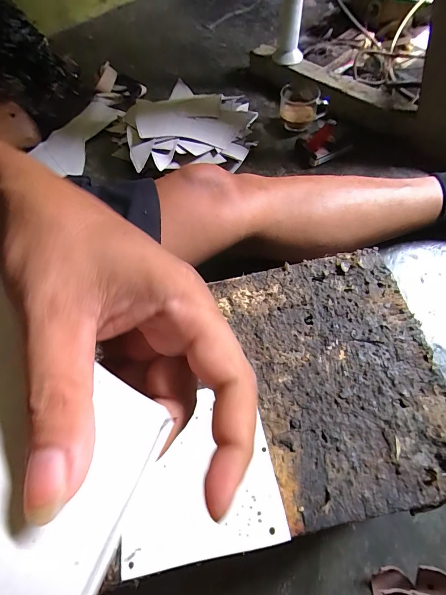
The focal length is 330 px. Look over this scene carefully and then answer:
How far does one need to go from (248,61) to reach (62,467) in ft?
3.096

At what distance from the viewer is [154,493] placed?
21.4 centimetres

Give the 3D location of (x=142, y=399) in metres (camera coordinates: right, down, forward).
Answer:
(-0.032, 0.041, 0.132)

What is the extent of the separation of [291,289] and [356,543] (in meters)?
0.271

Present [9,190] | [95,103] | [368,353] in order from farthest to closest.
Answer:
[95,103]
[368,353]
[9,190]

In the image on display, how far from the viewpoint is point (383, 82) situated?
732mm

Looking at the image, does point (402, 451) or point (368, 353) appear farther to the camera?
point (368, 353)

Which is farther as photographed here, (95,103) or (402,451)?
(95,103)

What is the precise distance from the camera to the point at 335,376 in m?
0.248

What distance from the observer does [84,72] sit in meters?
0.762

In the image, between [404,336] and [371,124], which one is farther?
[371,124]

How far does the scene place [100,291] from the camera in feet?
0.405

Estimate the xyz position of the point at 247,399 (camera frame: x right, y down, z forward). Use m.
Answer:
(0.009, 0.038, 0.125)

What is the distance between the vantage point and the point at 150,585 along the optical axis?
1.032ft

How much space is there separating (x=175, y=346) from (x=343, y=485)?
0.525ft

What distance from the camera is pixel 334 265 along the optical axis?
11.65 inches

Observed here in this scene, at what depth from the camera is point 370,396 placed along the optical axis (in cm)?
24.0

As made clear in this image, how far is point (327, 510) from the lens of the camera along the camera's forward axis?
20.6cm

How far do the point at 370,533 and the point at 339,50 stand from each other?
0.933 meters

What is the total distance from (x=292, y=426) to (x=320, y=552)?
199 millimetres

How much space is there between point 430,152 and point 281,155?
281 millimetres

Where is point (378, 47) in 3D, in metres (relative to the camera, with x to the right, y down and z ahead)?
(0.378, -0.606, 0.801)

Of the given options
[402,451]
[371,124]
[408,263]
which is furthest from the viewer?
[371,124]
